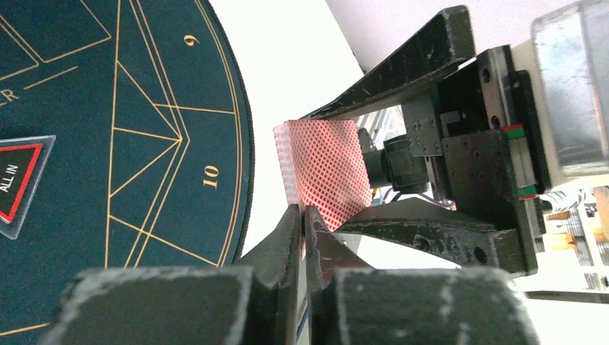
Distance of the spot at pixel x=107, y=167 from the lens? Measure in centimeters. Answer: The depth is 24.5 cm.
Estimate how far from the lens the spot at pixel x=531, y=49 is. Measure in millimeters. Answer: Roughly 117 mm from the viewpoint.
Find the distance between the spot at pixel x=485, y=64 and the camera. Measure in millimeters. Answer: 128 mm from the camera.
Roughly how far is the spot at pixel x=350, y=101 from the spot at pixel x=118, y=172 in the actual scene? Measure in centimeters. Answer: They're about 19.9 cm apart.
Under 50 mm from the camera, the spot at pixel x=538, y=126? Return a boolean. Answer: False
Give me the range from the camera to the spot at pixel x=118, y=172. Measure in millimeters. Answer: Around 251 mm.
